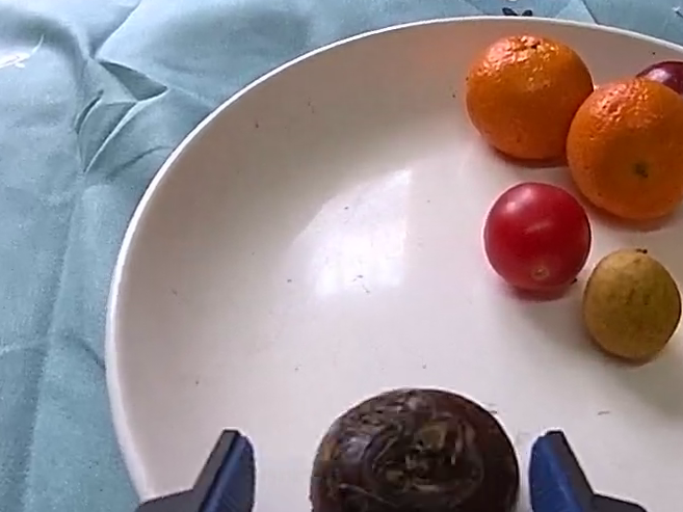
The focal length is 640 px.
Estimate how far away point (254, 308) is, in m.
0.17
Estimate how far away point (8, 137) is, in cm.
23.1
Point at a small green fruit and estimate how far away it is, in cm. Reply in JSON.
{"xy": [631, 305], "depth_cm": 15.4}
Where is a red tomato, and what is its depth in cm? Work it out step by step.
Location: (537, 235)
Edges: (482, 234), (590, 248)
Span in pixels = √((590 - 482)² + (248 - 234)²) = 109 px
Physical span ≈ 3.0 cm
Depth = focal length · physical span / span in pixels = 640 · 3.0 / 109 = 17.6 cm
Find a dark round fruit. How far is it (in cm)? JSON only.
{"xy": [416, 500], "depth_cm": 11.6}
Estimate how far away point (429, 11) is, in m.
0.28
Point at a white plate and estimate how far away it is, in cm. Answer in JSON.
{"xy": [286, 204], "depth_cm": 19.6}
